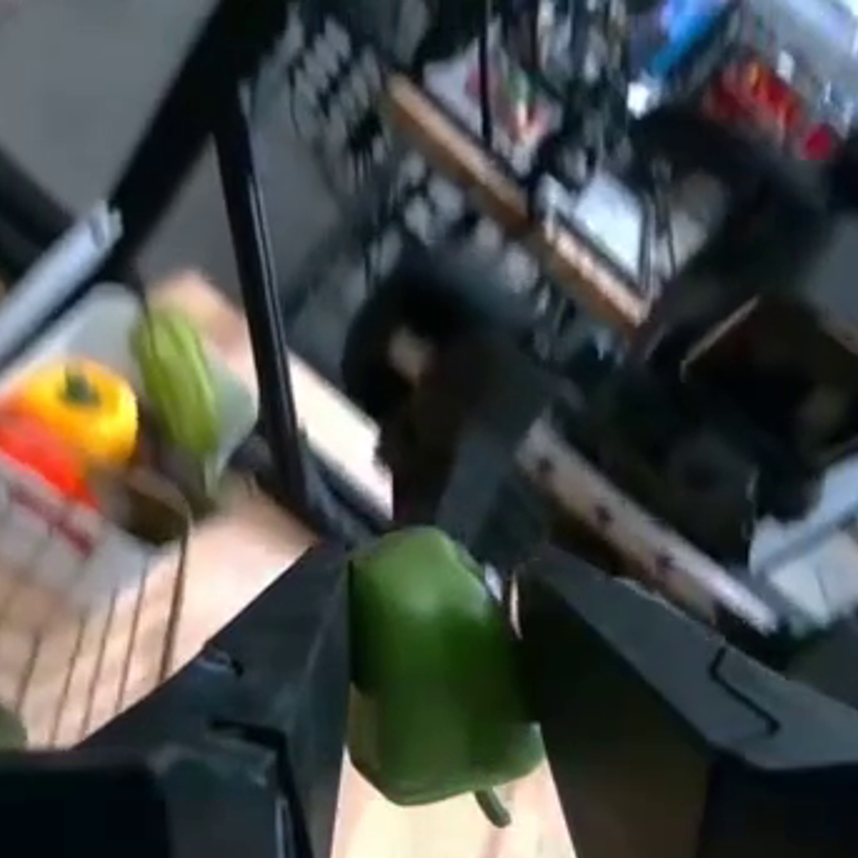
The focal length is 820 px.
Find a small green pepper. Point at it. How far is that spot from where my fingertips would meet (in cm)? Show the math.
Where the fingertips would meet: at (422, 594), depth: about 10.9 cm
Small green pepper: at (441, 736), depth: about 10.1 cm
Ahead = object depth - fingertip depth = 10.1 - 10.9 = -0.8 cm
Right of the fingertips: about 0.2 cm
Down from the fingertips: about 1.6 cm
Distance = sqrt(ahead^2 + right^2 + down^2) = sqrt((-0.8)^2 + 0.2^2 + 1.6^2) = 1.8 cm
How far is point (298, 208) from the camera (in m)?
2.690
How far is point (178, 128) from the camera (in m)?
0.538
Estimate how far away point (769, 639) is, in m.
0.199
